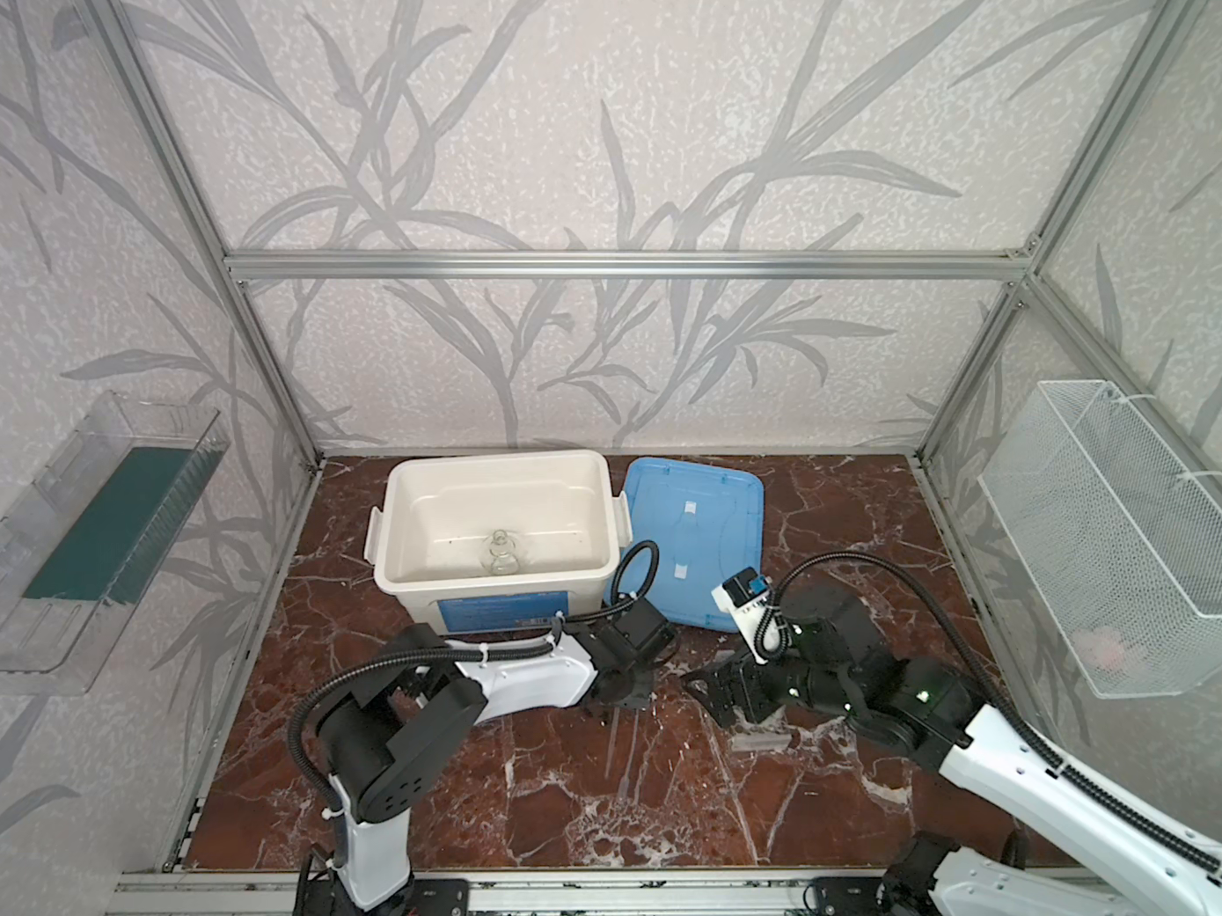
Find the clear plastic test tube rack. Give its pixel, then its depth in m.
(762, 736), 0.864 m
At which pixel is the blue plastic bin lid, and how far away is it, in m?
(638, 575), 1.051 m
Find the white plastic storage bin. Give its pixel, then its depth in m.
(461, 542), 1.098 m
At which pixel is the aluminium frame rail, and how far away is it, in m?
(239, 266), 0.955 m
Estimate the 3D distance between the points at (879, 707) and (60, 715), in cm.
83.2
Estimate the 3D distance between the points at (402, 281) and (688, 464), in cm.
59.0
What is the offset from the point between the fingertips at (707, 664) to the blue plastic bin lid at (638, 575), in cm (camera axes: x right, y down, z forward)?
-6.0, -7.3, 29.5
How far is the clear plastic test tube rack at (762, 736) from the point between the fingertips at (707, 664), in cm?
18.7
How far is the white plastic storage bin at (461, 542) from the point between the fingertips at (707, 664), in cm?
50.9
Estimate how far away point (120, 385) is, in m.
0.786
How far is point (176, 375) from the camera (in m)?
0.894
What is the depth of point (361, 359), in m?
1.119
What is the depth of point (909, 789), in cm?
85.2
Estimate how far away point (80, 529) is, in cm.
71.3
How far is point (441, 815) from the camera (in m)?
0.828
